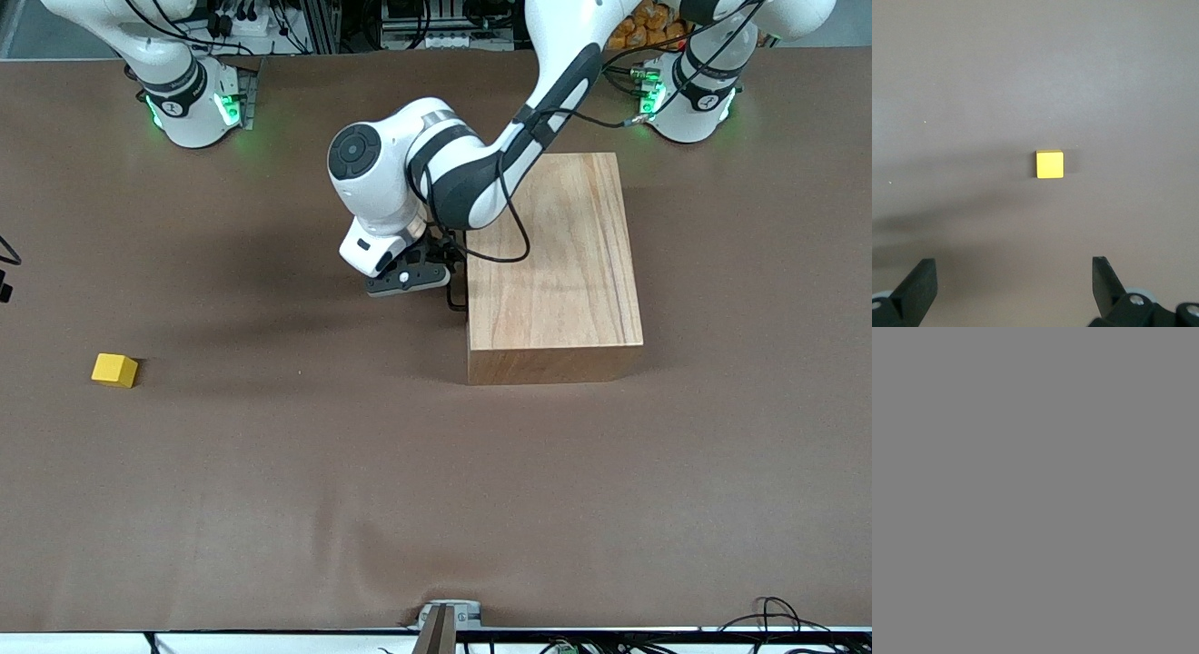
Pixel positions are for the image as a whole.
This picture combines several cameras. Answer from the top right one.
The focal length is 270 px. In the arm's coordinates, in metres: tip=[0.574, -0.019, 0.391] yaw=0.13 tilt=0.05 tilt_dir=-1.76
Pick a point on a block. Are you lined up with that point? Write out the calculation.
Block: at (1049, 165)
Spot straight below the gripper: (1027, 163)
Offset right in the image ≈ 0.044 m
Offset up in the image ≈ 0.003 m
Image right, in the arm's axes = (cos(yaw), sin(yaw)) = (cos(0.13), sin(0.13)) = (0.992, 0.130)
Image up, in the arm's axes = (-sin(yaw), cos(yaw)) = (-0.130, 0.992)
Move = offset right × image right + offset up × image up = 0.044 × (0.992, 0.130) + 0.003 × (-0.130, 0.992) = (0.043, 0.009) m
Goal = tip + move = (0.574, -0.019) + (0.043, 0.009) = (0.617, -0.010) m
Length of the move = √(0.043² + 0.009²) = 0.044 m
Lined up (within 0.02 m)? 0.044 ≥ 0.02, so no
